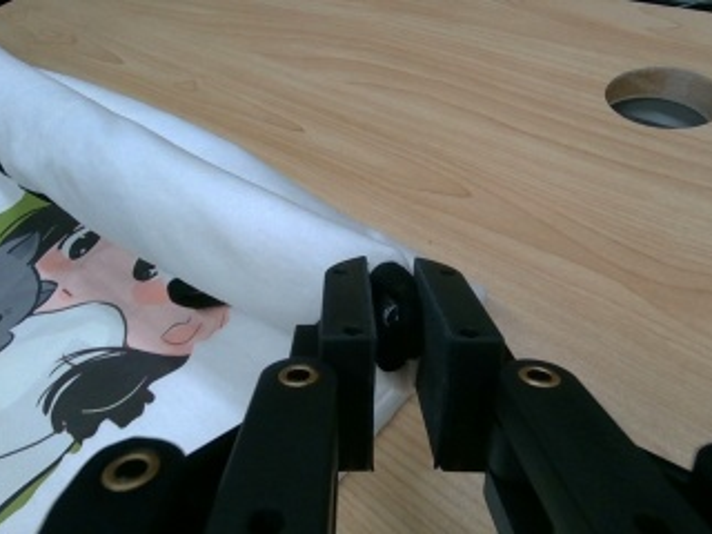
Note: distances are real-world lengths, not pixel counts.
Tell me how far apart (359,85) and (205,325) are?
0.17 meters

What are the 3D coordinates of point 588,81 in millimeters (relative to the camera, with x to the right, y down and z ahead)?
(117, -94, 245)

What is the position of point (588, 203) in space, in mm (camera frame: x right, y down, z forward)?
(93, -25, 195)

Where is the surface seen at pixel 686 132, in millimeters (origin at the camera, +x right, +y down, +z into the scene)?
(143, -58, 211)

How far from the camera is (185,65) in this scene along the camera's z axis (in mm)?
321

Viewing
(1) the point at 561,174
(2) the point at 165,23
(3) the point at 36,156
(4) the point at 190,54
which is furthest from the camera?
(2) the point at 165,23

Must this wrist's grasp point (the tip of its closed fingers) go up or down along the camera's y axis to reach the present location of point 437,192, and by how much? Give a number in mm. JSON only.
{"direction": "up", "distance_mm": 39}

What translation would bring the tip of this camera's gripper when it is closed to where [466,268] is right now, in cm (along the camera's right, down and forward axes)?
(3.5, -0.6, 7.1)

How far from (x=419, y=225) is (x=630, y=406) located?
98 mm

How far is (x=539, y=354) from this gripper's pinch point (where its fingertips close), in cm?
7.4

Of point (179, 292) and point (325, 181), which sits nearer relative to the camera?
point (179, 292)

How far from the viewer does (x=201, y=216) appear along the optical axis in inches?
4.98

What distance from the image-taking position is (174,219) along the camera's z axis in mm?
135

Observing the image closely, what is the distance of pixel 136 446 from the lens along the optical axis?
0.06 metres

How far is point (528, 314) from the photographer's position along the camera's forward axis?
0.17m

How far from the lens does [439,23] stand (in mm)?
305

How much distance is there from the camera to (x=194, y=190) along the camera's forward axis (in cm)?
13.0

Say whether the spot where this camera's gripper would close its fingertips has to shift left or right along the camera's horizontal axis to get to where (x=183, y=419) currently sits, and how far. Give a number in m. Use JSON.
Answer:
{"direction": "left", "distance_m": 0.063}

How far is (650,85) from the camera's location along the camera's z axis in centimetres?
24.3

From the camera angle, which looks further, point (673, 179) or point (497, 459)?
point (673, 179)

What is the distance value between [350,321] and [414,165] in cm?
16.1

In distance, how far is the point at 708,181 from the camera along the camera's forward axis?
19.3cm

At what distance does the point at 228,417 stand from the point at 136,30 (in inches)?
13.48

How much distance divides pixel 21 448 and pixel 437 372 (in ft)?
0.52

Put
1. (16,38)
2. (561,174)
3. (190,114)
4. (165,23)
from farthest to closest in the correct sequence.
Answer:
1. (16,38)
2. (165,23)
3. (190,114)
4. (561,174)

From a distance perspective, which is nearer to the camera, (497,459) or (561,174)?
(497,459)

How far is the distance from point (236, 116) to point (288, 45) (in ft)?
0.26
